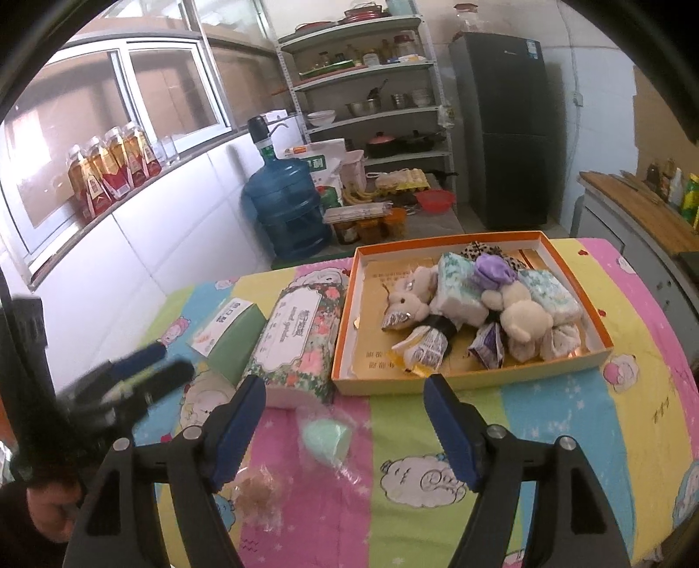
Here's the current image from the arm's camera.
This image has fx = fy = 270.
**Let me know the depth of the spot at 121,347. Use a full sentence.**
The spot at 121,347 sits 0.41 meters from the camera.

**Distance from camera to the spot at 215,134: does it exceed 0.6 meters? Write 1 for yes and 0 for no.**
1

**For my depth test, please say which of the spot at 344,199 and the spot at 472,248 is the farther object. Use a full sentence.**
Between the spot at 344,199 and the spot at 472,248, the one lying at greater depth is the spot at 344,199.

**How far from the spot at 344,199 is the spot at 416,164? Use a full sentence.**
distance from the spot at 416,164 to the spot at 344,199 is roughly 0.92 meters

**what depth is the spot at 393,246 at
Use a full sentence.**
From where the picture was taken, the spot at 393,246 is about 0.39 meters away.

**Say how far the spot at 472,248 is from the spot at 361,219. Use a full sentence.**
The real-world distance between the spot at 472,248 and the spot at 361,219 is approximately 0.70 meters.

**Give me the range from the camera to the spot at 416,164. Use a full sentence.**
The range from the camera to the spot at 416,164 is 1.81 meters.

